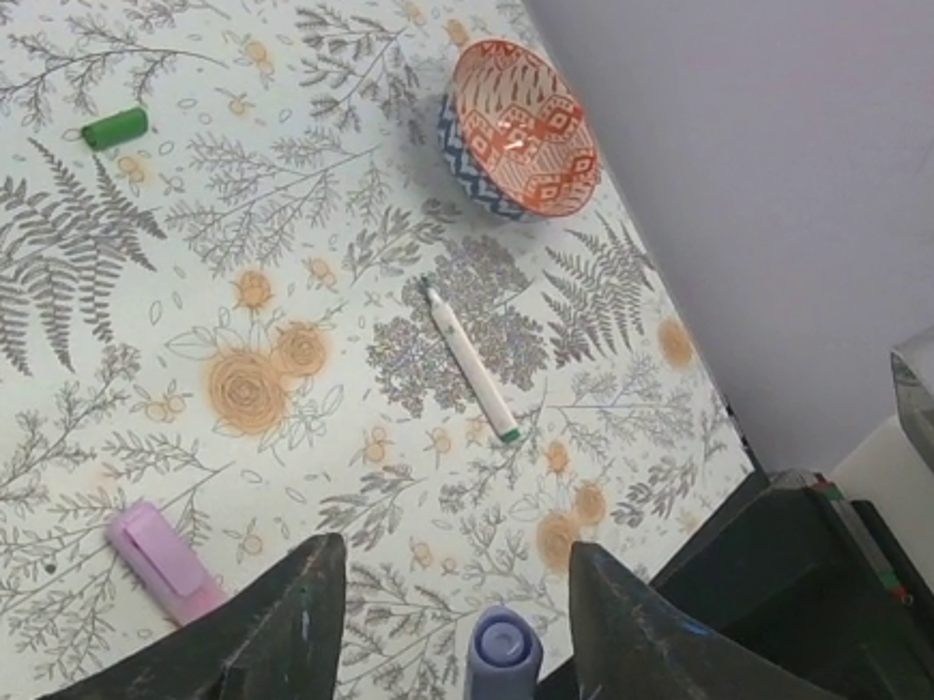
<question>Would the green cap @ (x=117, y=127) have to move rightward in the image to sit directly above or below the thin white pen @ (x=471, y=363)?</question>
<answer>Yes</answer>
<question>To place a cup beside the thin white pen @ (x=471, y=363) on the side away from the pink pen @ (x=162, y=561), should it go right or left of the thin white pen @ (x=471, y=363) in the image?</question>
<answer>Right</answer>
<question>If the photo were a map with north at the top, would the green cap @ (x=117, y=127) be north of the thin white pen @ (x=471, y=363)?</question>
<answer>Yes</answer>
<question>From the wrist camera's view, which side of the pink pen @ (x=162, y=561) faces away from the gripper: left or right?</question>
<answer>Left</answer>
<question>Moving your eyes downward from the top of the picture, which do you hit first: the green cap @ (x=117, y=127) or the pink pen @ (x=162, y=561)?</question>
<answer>The green cap</answer>
